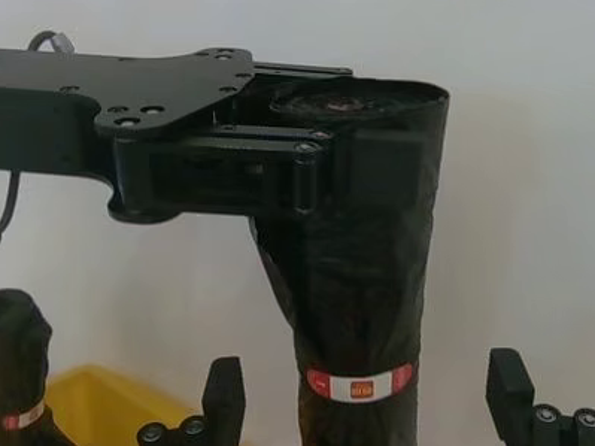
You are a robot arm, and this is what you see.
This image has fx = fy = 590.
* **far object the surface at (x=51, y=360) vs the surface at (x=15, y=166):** surface at (x=51, y=360)
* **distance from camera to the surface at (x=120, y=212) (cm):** 15
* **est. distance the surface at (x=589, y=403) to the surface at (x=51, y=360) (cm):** 48
